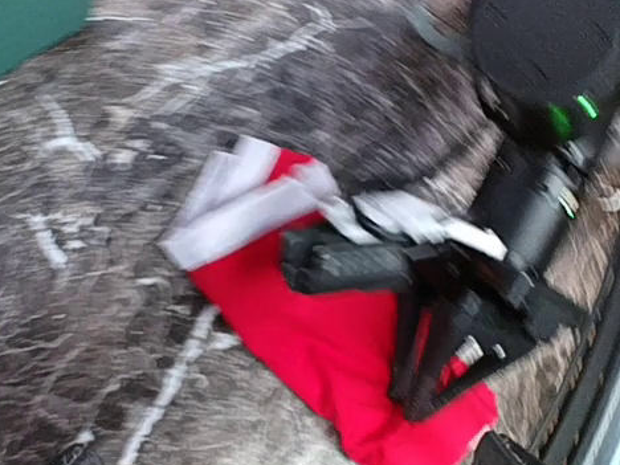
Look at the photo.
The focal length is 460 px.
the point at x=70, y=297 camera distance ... 22.6 cm
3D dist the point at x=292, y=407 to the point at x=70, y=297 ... 13.7 cm
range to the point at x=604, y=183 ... 40.1 cm
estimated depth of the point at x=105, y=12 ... 31.0 cm
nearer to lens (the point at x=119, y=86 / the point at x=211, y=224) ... the point at x=211, y=224
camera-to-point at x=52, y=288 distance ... 22.5 cm
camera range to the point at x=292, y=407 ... 23.9 cm
